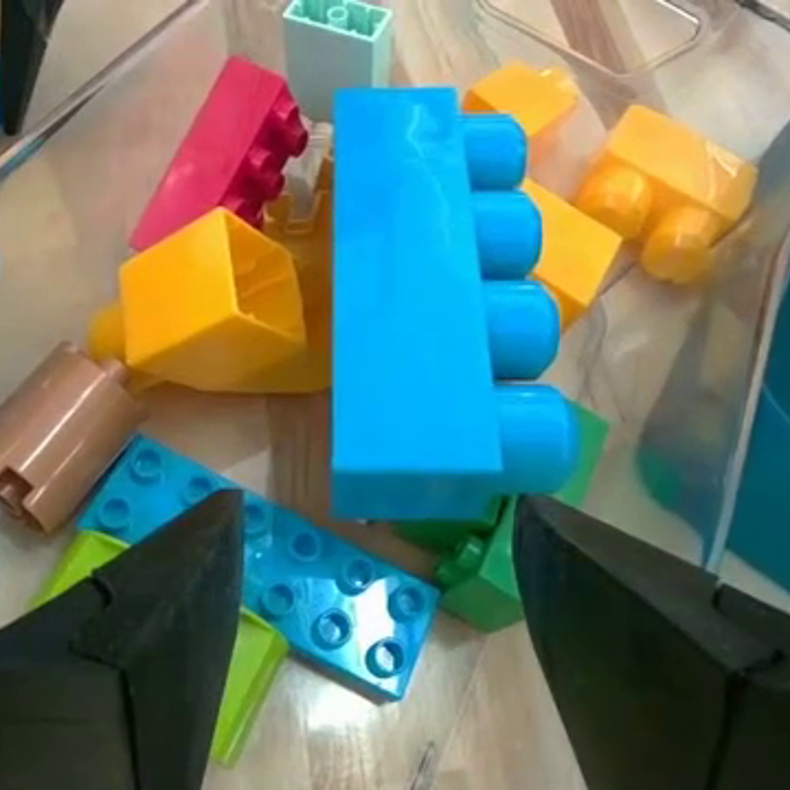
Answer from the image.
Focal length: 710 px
What's the forward offset of the yellow brick at 529,95 from the fingertips along the tool axis? Use centimeters. Leave out the unit.
21.2
For a straight-on approach to the yellow brick at 529,95, what lateral and vertical repositioning does the gripper need first? Use centimeters.
7.5 to the right, then 7.1 up
In the approach direction, what's the distance between the fingertips and the long blue brick at 453,437? Use centimeters. Leave out the unit.
5.2
left or right of the gripper, the green brick at 262,648?
left
need the TCP aimed at the green brick at 262,648, camera frame up or down?
down
On which side, left or right, of the fingers is the long blue brick at 453,437?
right
